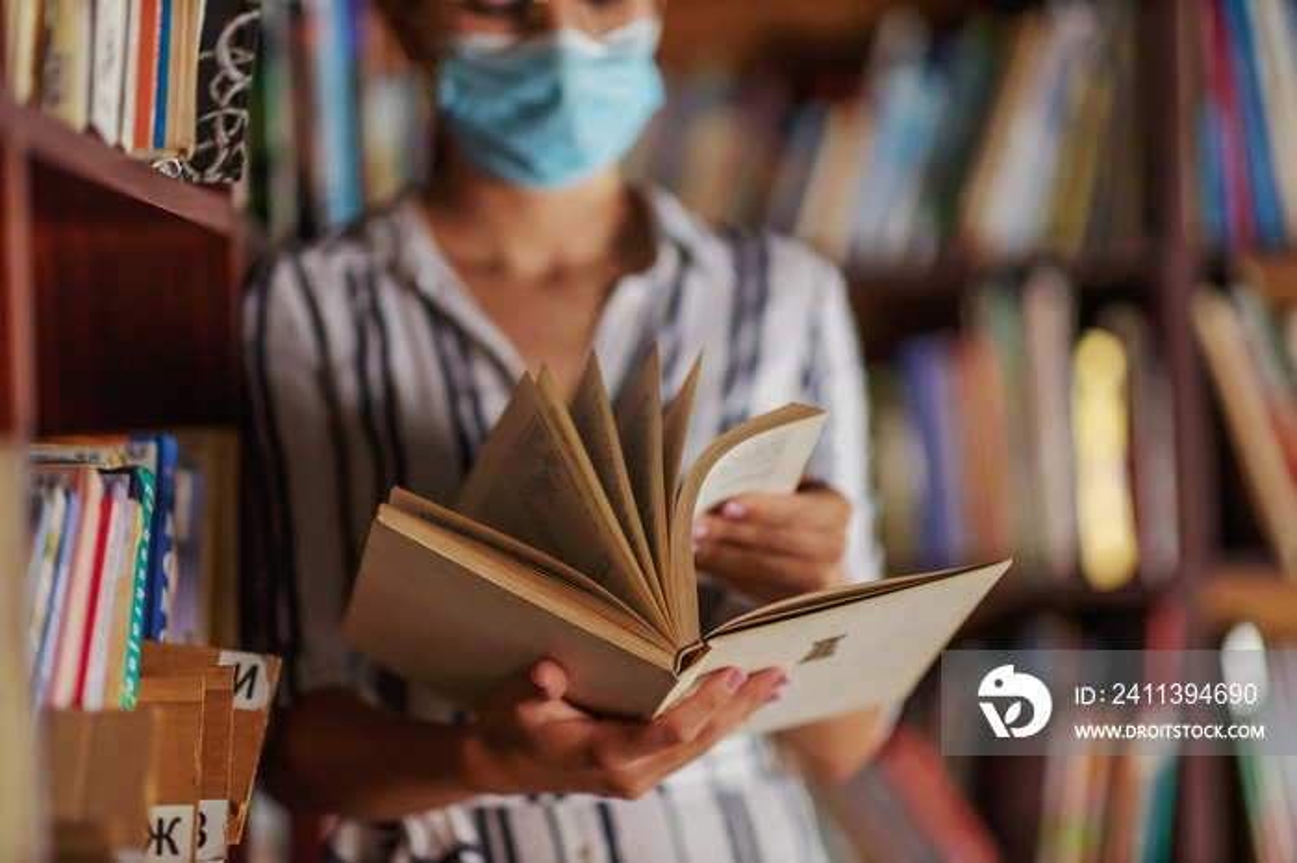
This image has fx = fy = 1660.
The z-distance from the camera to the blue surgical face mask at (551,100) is 103.2 cm.
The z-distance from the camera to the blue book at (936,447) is 143.7 cm.
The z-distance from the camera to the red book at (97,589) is 76.1 cm.
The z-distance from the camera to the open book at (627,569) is 77.6 cm.
